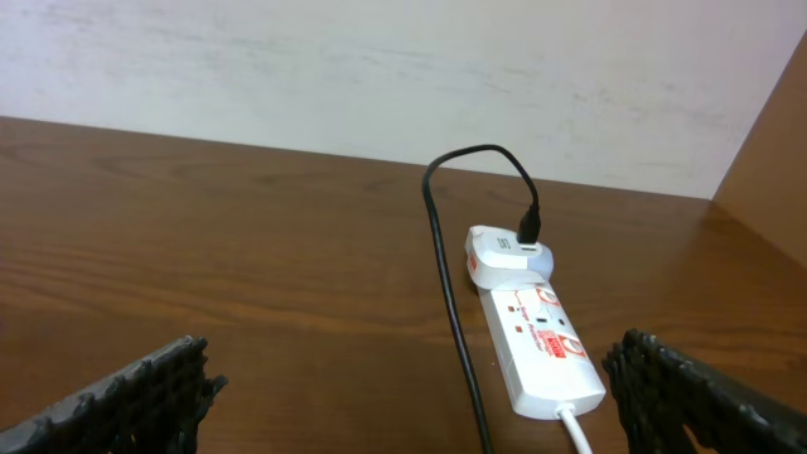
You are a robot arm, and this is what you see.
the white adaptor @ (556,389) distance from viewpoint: 27.0 cm
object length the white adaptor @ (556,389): 16.4 cm
